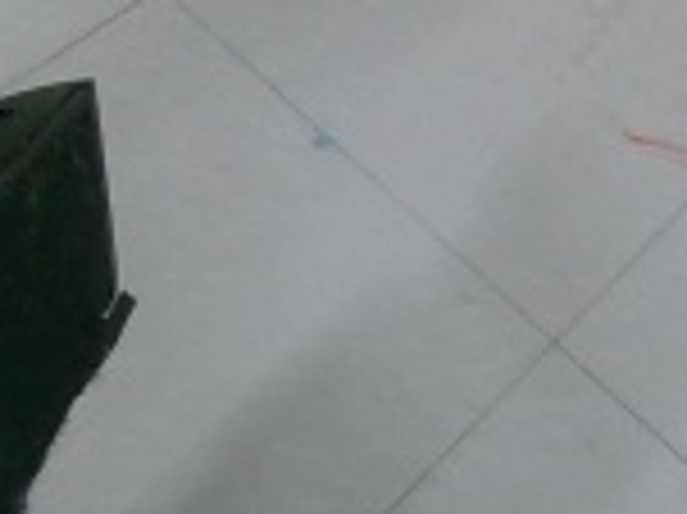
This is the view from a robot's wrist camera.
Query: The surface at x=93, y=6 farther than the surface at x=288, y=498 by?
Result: About 1.4 inches
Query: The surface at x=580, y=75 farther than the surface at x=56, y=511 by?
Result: About 1.4 inches
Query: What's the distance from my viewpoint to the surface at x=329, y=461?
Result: About 5.5 inches
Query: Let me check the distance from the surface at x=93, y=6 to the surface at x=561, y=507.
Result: About 4.5 inches
